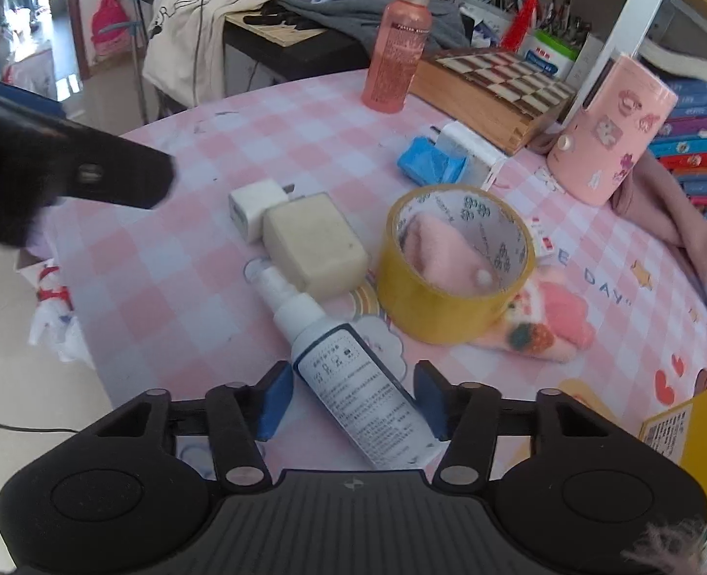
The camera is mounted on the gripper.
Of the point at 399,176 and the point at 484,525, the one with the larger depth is the point at 399,176.
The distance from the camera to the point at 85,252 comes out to 18.0 cm.
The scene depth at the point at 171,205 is 21.2 cm.
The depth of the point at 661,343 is 24.2 cm.
